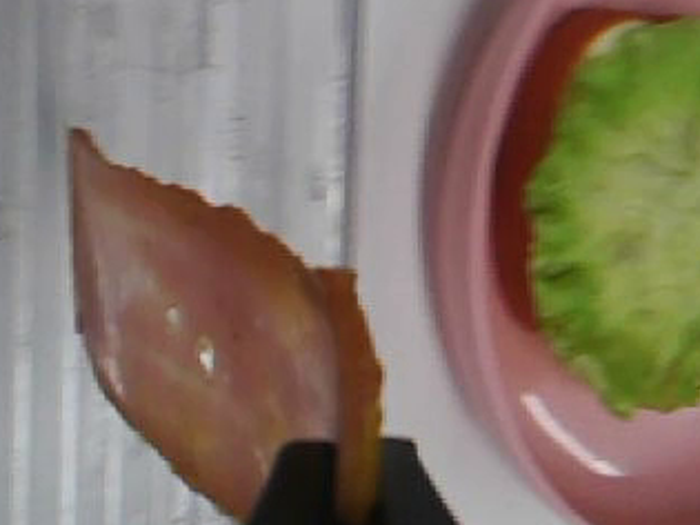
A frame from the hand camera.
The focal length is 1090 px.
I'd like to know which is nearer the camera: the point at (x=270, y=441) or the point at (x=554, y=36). The point at (x=270, y=441).
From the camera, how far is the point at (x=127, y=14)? 25.9cm.
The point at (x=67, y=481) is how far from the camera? 26.6cm.
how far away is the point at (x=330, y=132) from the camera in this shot 29.2cm.
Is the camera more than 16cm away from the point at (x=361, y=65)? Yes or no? Yes.
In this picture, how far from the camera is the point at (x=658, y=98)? 31.2cm.
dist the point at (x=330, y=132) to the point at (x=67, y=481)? 11.1cm.
